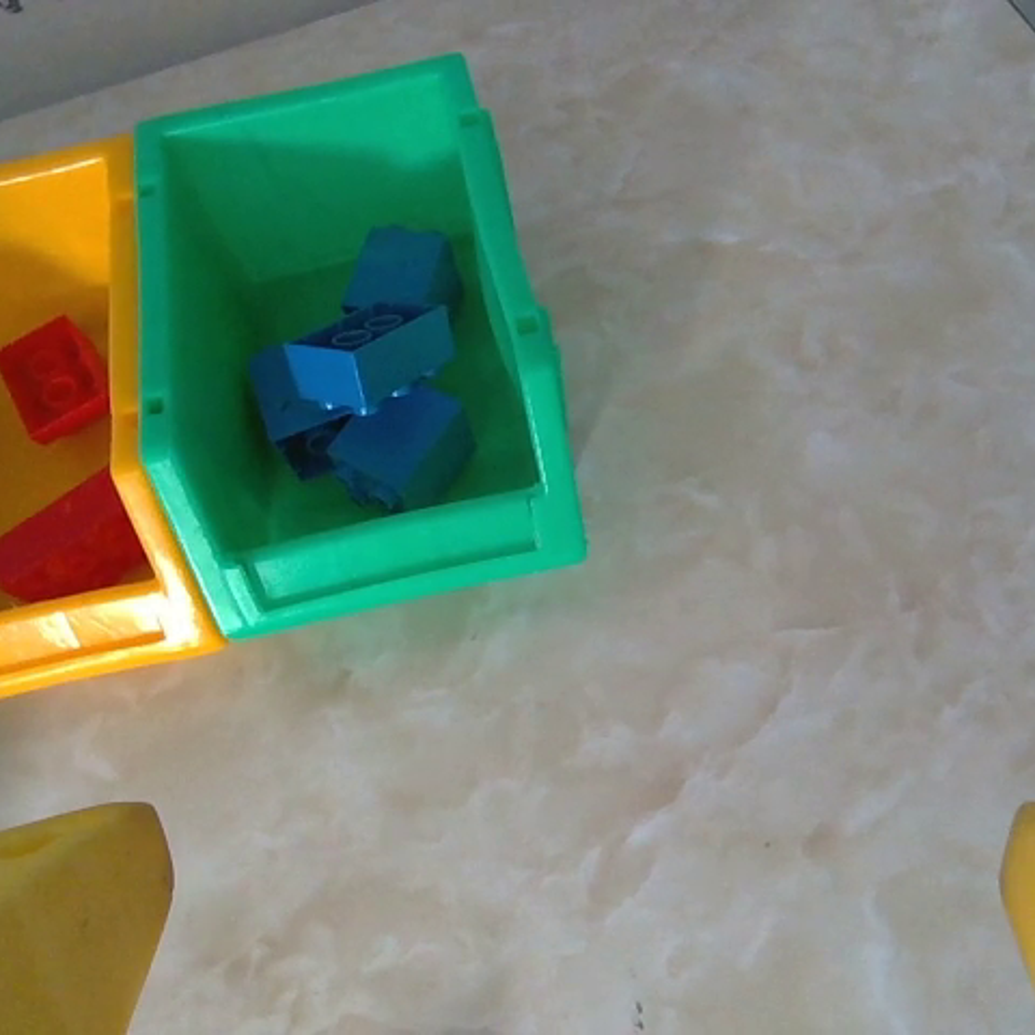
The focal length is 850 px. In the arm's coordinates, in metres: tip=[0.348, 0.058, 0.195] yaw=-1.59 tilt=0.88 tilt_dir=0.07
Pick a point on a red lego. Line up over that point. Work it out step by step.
Red lego: pixel (52, 367)
Spot straight below the gripper: (647, 888)
Error right in the picture ≈ -0.223 m
Error up in the picture ≈ 0.187 m
Picture right, in the arm's axes = (cos(yaw), sin(yaw)) = (cos(-1.59), sin(-1.59)) = (-0.019, -1.000)
Picture up, in the arm's axes = (-sin(yaw), cos(yaw)) = (1.000, -0.019)
Move = error right × picture right + error up × picture up = -0.223 × (-0.019, -1.000) + 0.187 × (1.000, -0.019) = (0.191, 0.219) m
New position = tip + move = (0.348, 0.058) + (0.191, 0.219) = (0.539, 0.277) m
Distance to move = √(0.191² + 0.219²) = 0.291 m
Already lined up (within 0.02 m)? 0.291 ≥ 0.02, so no
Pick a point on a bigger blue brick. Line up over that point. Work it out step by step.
Bigger blue brick: pixel (382, 346)
Spot straight below the gripper: (647, 888)
Error right in the picture ≈ -0.077 m
Error up in the picture ≈ 0.161 m
Picture right, in the arm's axes = (cos(yaw), sin(yaw)) = (cos(-1.59), sin(-1.59)) = (-0.019, -1.000)
Picture up, in the arm's axes = (-sin(yaw), cos(yaw)) = (1.000, -0.019)
Move = error right × picture right + error up × picture up = -0.077 × (-0.019, -1.000) + 0.161 × (1.000, -0.019) = (0.162, 0.074) m
New position = tip + move = (0.348, 0.058) + (0.162, 0.074) = (0.510, 0.132) m
Distance to move = √(0.162² + 0.074²) = 0.178 m
Already lined up (within 0.02 m)? 0.178 ≥ 0.02, so no
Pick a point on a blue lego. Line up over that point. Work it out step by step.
Blue lego: pixel (406, 268)
Spot straight below the gripper: (647, 888)
Error right in the picture ≈ -0.081 m
Error up in the picture ≈ 0.214 m
Picture right, in the arm's axes = (cos(yaw), sin(yaw)) = (cos(-1.59), sin(-1.59)) = (-0.019, -1.000)
Picture up, in the arm's axes = (-sin(yaw), cos(yaw)) = (1.000, -0.019)
Move = error right × picture right + error up × picture up = -0.081 × (-0.019, -1.000) + 0.214 × (1.000, -0.019) = (0.216, 0.077) m
New position = tip + move = (0.348, 0.058) + (0.216, 0.077) = (0.564, 0.135) m
Distance to move = √(0.216² + 0.077²) = 0.229 m
Already lined up (within 0.02 m)? 0.229 ≥ 0.02, so no
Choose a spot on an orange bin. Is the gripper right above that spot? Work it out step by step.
Orange bin: pixel (9, 246)
Spot straight below the gripper: (647, 888)
Error right in the picture ≈ -0.230 m
Error up in the picture ≈ 0.223 m
Picture right, in the arm's axes = (cos(yaw), sin(yaw)) = (cos(-1.59), sin(-1.59)) = (-0.019, -1.000)
Picture up, in the arm's axes = (-sin(yaw), cos(yaw)) = (1.000, -0.019)
Move = error right × picture right + error up × picture up = -0.230 × (-0.019, -1.000) + 0.223 × (1.000, -0.019) = (0.227, 0.226) m
New position = tip + move = (0.348, 0.058) + (0.227, 0.226) = (0.575, 0.284) m
Distance to move = √(0.227² + 0.226²) = 0.320 m
Lined up (within 0.02 m)? 0.320 ≥ 0.02, so no
